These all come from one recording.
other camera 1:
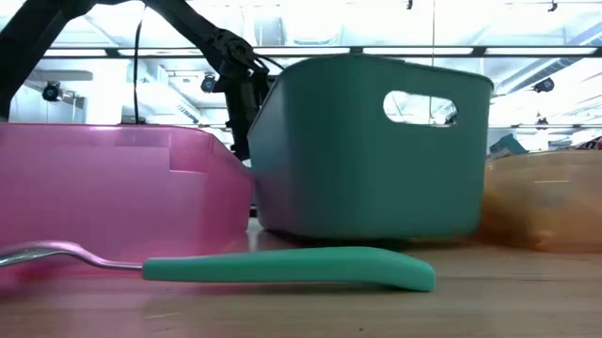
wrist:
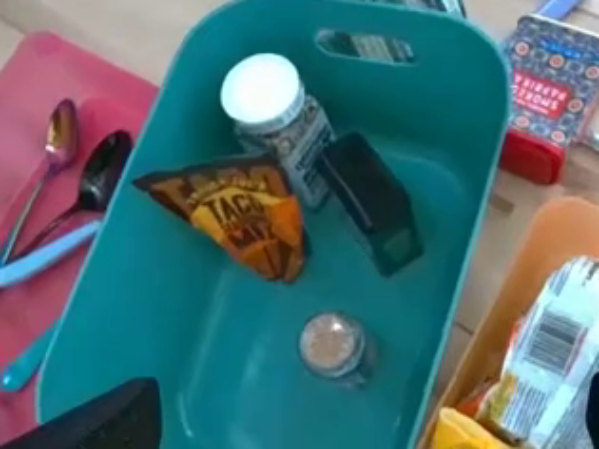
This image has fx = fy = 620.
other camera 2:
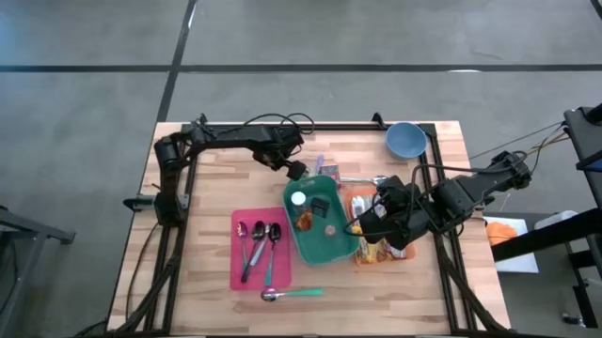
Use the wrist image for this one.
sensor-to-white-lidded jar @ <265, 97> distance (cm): 33.3
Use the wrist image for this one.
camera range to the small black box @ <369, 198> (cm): 34.6
